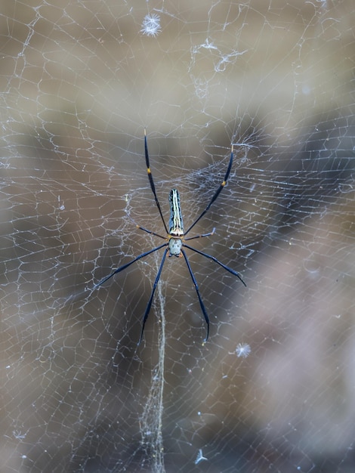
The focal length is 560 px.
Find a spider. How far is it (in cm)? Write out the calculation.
Location: (175, 242)
Edges: (139, 343), (145, 130)
Size in pixels = sqrt((145 - 139)^2 + (343 - 130)^2) = 213 px
True size: about 12.5 cm
Depth = focal length * true size / size in pixels = 560 * 12.5 / 213 = 32.9 cm
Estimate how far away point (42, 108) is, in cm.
31.8
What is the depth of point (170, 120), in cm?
33.1
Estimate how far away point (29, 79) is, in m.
0.312
